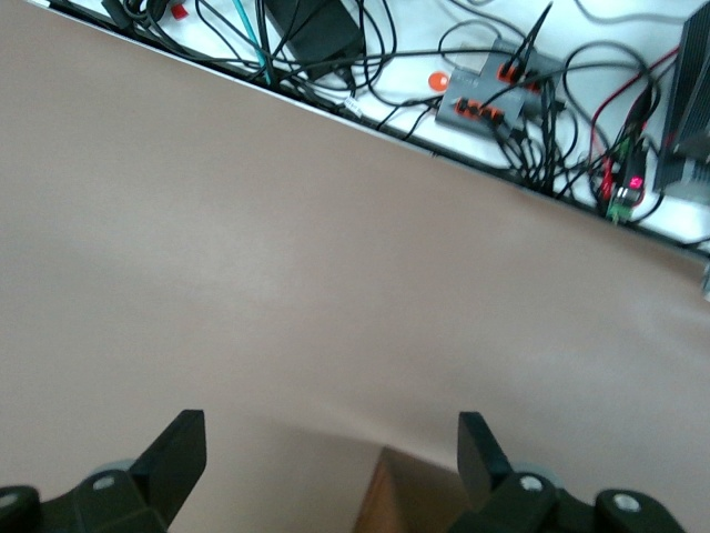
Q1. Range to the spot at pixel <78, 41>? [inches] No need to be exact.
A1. The camera is separated from the spot at pixel <78, 41> by 22 inches.

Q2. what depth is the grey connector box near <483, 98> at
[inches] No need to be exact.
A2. Seen from the camera, the grey connector box near <483, 98> lies at a depth of 21 inches.

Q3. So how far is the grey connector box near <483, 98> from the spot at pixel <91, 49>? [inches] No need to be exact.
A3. The actual distance between the grey connector box near <483, 98> and the spot at pixel <91, 49> is close to 20 inches.

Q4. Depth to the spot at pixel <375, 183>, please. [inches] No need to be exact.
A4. From the viewpoint of this photo, the spot at pixel <375, 183> is 21 inches away.

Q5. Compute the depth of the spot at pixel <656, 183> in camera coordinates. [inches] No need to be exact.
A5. The distance from the camera to the spot at pixel <656, 183> is 21 inches.

